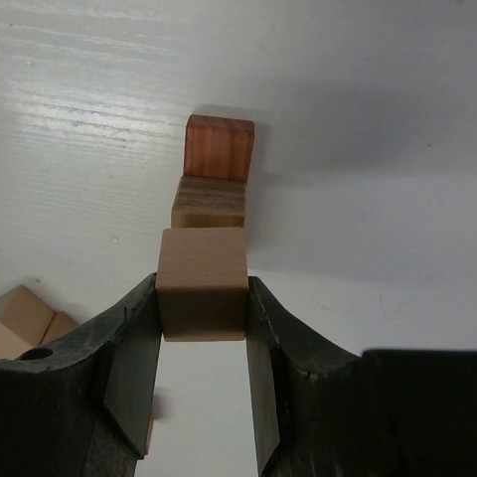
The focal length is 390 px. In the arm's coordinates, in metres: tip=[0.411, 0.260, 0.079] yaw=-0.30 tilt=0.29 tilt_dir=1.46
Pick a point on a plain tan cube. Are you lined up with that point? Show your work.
Plain tan cube: at (203, 270)
Spot straight below the gripper: (204, 284)
Gap right in the picture ≈ 0.001 m
Gap up in the picture ≈ 0.013 m
Picture right, in the arm's axes = (cos(yaw), sin(yaw)) = (cos(-0.30), sin(-0.30)) = (0.955, -0.296)
Picture up, in the arm's axes = (-sin(yaw), cos(yaw)) = (0.296, 0.955)
Move = gap right × picture right + gap up × picture up = 0.001 × (0.955, -0.296) + 0.013 × (0.296, 0.955) = (0.005, 0.012) m
Target = tip + move = (0.411, 0.260) + (0.005, 0.012) = (0.416, 0.272) m
Length of the move = √(0.005² + 0.012²) = 0.013 m
Lined up (within 0.02 m)? 0.013 < 0.02, so yes
